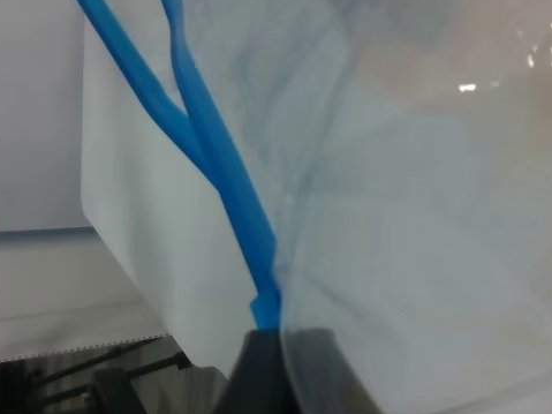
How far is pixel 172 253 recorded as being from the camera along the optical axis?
23.72 inches

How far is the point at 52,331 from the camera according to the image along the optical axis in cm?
145.1

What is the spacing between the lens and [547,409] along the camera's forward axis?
0.277m

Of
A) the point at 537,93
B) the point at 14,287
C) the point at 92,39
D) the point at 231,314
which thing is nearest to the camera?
the point at 537,93

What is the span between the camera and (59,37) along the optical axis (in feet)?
2.779

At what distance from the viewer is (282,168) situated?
40.8 cm

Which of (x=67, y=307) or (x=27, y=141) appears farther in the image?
(x=67, y=307)

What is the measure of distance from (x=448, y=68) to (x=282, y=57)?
0.417 feet

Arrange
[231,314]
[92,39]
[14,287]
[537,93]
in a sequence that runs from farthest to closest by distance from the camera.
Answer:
1. [14,287]
2. [92,39]
3. [231,314]
4. [537,93]

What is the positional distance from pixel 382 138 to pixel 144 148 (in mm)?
348

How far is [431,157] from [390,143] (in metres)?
0.027

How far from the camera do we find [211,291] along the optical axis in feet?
1.756

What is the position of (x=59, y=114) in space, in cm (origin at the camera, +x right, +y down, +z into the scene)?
(-27.5, -11.7, 89.1)

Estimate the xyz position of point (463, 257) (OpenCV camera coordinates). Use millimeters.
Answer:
(82, 22, 309)

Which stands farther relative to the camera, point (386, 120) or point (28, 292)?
point (28, 292)

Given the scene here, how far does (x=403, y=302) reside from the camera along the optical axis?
0.332 metres

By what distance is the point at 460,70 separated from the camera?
314mm

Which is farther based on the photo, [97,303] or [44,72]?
[97,303]

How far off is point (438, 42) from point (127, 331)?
1.329 meters

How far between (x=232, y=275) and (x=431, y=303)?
208 mm

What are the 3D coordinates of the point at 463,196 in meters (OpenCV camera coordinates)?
(0.082, -0.005, 0.310)

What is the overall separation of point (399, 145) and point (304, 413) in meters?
0.256

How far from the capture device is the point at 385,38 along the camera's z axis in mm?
351
